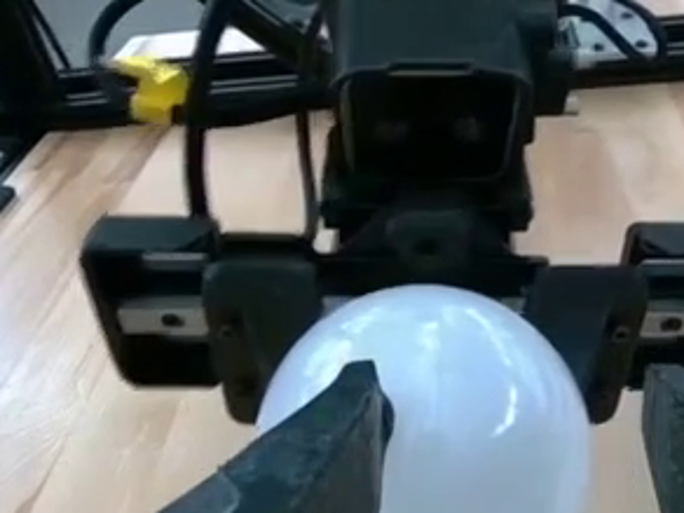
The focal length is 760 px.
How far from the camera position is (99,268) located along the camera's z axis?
0.198 m

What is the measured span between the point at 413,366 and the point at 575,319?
0.201 feet

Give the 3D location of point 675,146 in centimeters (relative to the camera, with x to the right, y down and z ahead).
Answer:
(19.9, -6.6, 43.2)

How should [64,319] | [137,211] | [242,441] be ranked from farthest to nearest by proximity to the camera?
[137,211] → [64,319] → [242,441]

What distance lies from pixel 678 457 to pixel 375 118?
0.113 meters

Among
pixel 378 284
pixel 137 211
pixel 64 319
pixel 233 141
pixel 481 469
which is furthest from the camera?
pixel 233 141

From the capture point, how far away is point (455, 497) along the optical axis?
4.83 inches

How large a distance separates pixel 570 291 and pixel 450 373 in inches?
2.37

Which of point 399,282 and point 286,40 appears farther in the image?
point 286,40

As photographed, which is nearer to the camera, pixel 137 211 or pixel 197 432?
pixel 197 432

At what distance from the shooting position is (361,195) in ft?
0.649

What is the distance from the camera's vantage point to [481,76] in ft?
0.558

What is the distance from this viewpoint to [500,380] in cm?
12.9

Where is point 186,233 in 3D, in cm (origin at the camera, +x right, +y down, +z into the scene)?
(-3.8, -0.6, 19.8)

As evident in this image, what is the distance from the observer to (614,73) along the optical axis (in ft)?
1.639

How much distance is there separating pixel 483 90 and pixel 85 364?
10.17 inches

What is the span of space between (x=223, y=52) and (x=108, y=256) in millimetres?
427

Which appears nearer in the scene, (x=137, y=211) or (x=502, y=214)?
(x=502, y=214)

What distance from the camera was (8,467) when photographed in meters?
0.321

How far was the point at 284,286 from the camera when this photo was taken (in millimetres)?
184

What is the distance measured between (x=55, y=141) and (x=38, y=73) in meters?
0.047

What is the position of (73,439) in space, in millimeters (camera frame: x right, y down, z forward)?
(-108, 75, 327)

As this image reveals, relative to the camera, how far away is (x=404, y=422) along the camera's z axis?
125 mm
